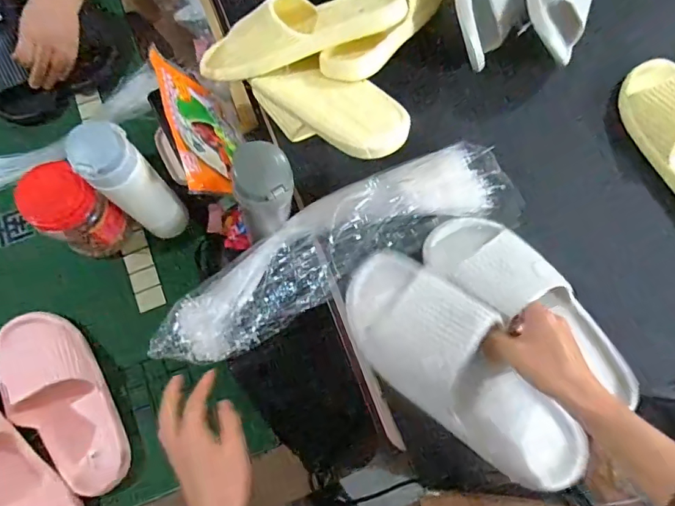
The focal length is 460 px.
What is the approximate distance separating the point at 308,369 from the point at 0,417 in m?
0.38

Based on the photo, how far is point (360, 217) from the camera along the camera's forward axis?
55.6 centimetres

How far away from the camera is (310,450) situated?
1.996 ft

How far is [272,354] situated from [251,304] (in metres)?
0.09

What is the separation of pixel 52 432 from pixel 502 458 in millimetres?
548

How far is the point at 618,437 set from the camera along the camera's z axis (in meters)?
0.37

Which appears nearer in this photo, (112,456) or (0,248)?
(112,456)

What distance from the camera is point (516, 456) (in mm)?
466

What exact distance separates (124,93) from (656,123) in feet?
2.64

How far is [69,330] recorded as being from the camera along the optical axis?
2.108 feet

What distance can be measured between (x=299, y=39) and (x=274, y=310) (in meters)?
0.33

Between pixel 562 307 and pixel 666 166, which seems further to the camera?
pixel 666 166

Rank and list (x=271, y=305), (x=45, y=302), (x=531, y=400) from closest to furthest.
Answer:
1. (x=531, y=400)
2. (x=271, y=305)
3. (x=45, y=302)

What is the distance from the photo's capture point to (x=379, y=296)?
493 mm

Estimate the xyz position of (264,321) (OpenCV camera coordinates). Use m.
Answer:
(-0.089, 0.084, 0.565)

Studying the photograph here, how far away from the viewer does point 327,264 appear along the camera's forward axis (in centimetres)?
56.6

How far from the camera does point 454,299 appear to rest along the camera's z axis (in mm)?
470

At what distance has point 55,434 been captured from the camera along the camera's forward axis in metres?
0.60

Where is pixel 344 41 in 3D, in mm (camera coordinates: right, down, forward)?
(8, -259, 568)

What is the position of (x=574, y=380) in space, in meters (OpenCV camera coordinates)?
(0.206, 0.111, 0.405)

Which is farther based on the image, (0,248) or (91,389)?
(0,248)

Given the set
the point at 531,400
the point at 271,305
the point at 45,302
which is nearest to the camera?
the point at 531,400

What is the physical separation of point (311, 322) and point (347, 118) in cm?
26.8
